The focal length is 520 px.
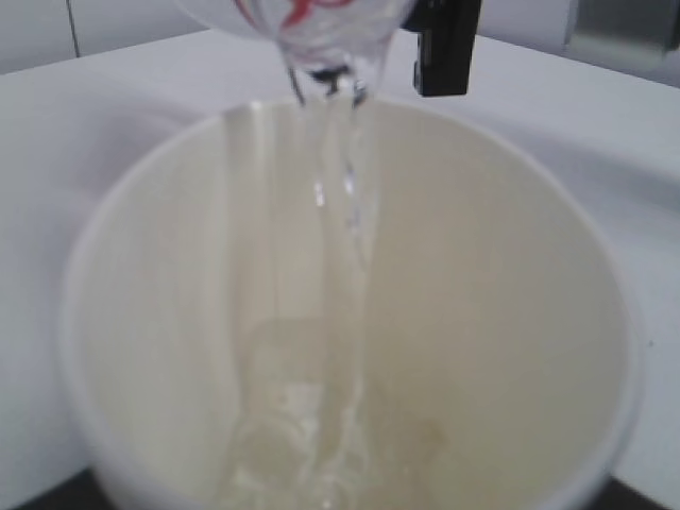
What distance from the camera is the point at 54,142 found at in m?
0.29

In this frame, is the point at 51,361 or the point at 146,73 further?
the point at 146,73

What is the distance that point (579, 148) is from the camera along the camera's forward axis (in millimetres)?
370

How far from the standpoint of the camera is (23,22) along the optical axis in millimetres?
379

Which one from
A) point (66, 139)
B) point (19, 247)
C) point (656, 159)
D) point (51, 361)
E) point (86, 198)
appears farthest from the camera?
point (656, 159)

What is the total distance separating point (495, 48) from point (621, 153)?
26.1cm

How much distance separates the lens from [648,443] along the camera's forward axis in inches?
6.68

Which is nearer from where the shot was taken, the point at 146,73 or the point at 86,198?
the point at 86,198

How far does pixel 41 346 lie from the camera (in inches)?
6.91

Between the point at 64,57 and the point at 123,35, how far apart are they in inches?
2.29

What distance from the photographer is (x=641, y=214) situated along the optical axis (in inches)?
11.79

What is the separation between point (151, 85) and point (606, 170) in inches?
12.58

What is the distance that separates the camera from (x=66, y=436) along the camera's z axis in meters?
0.15

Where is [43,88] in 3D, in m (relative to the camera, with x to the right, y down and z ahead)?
(-0.200, -0.100, 0.356)

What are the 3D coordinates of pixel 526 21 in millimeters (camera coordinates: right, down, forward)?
(211, -244, 596)

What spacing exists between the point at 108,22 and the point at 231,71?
111 millimetres

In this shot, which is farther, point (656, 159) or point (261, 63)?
point (261, 63)

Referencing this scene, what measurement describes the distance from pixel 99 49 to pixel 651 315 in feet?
1.43

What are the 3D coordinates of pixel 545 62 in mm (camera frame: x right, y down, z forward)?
(216, -184, 553)

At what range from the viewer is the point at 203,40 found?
0.48 m

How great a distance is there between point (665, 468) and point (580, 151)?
252mm

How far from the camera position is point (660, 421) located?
0.18 meters

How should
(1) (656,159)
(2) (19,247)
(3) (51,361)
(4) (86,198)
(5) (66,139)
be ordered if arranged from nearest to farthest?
(3) (51,361), (2) (19,247), (4) (86,198), (5) (66,139), (1) (656,159)
